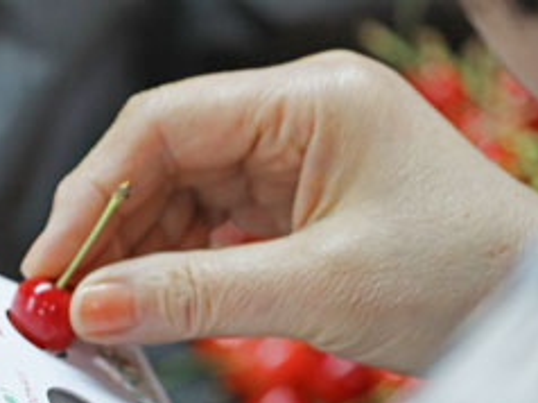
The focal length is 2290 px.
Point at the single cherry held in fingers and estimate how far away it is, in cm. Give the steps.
Position in the image: (57, 297)
Edge pixels: (28, 338), (125, 182)
Size in the image = √((125 - 28)² + (338 - 182)²) = 184 px
Actual size ≈ 5.3 cm
Depth = focal length × actual size / size in the image = 2290 × 5.3 / 184 = 66.0 cm
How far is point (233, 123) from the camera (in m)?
0.719
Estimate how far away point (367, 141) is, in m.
0.702
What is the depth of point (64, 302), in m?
0.664
